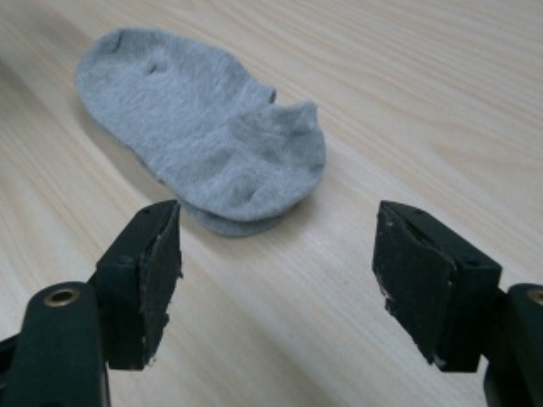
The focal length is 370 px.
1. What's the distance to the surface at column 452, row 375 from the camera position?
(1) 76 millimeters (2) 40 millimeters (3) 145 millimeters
3
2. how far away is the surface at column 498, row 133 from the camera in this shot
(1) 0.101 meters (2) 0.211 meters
2
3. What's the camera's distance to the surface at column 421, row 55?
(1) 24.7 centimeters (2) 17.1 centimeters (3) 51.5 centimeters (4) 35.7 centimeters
1
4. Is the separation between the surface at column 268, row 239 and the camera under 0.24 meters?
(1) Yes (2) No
1
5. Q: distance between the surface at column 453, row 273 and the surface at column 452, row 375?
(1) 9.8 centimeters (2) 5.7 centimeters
1
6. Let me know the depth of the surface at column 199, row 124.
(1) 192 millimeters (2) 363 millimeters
1
